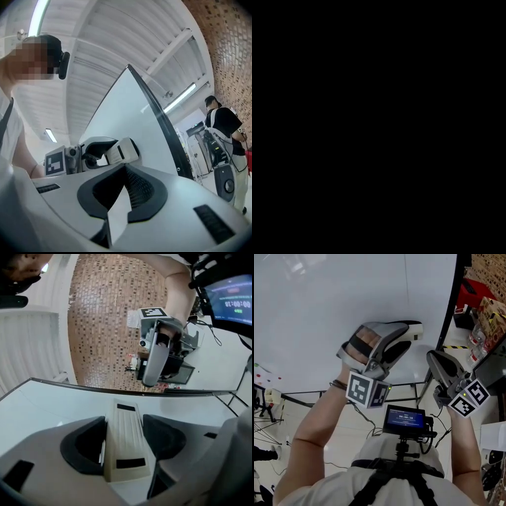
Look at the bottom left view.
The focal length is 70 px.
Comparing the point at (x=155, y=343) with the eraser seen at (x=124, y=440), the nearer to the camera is the eraser seen at (x=124, y=440).
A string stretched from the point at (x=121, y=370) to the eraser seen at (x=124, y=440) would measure 166.7 centimeters.
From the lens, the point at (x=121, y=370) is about 171.1 centimeters away.
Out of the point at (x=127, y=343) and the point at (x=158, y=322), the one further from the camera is the point at (x=127, y=343).
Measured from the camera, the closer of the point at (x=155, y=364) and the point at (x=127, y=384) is the point at (x=155, y=364).
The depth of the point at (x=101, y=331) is 122.2 centimeters.
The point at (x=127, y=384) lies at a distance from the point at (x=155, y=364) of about 181.8 centimeters.
